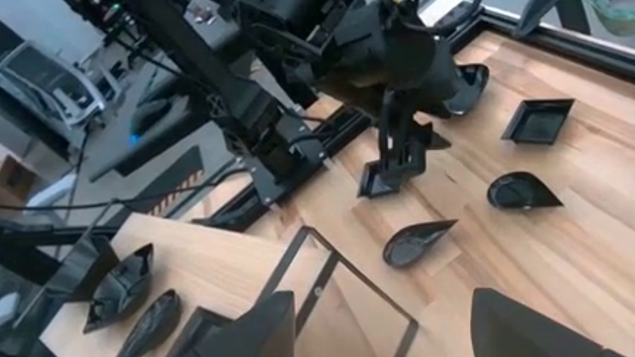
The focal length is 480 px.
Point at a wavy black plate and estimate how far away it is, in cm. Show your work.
Location: (121, 291)
Endpoints: (84, 328), (152, 261)
Size in pixels = sqrt((152 - 84)^2 + (328 - 261)^2) = 95 px
True size: about 9.8 cm
Distance from the camera = focal length * true size / size in pixels = 480 * 9.8 / 95 = 49.5 cm
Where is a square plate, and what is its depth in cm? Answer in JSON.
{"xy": [540, 116], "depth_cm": 53.5}
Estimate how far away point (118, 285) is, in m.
0.499
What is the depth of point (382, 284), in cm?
53.0
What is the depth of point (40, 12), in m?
4.171
